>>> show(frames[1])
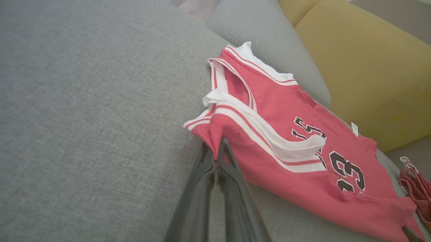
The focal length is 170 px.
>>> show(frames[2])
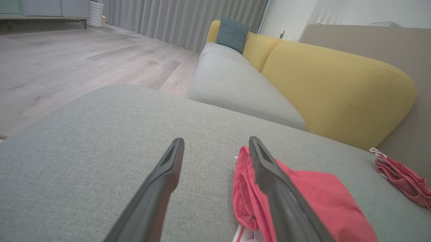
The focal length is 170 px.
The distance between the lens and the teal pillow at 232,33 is 253.0 centimeters.
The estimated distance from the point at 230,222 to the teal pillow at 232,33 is 282.6 centimeters.
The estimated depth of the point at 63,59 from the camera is 130.4 centimeters.
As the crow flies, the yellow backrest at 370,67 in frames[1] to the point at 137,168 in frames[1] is 87.7 centimeters.
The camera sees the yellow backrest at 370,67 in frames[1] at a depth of 62.0 centimeters.
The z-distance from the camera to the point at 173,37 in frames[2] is 339.8 centimeters.
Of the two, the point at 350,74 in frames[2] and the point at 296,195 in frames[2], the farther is the point at 350,74 in frames[2].
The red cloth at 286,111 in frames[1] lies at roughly 26.2 centimeters from the camera.
